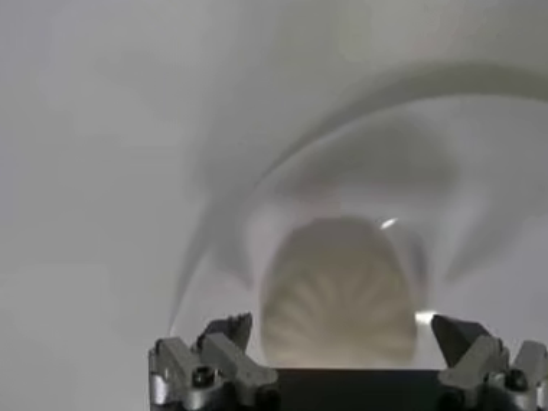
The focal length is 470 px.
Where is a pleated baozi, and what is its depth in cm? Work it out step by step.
Pixel: (338, 296)
Edges: (263, 292), (413, 292)
Span in the image = 413 − 263 = 150 px
Real span ≈ 7.4 cm
Distance = focal length × real span / span in the image = 470 × 7.4 / 150 = 23.2 cm
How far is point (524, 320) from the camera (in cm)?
25.0
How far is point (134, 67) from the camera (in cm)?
26.3
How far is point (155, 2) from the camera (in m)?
0.262
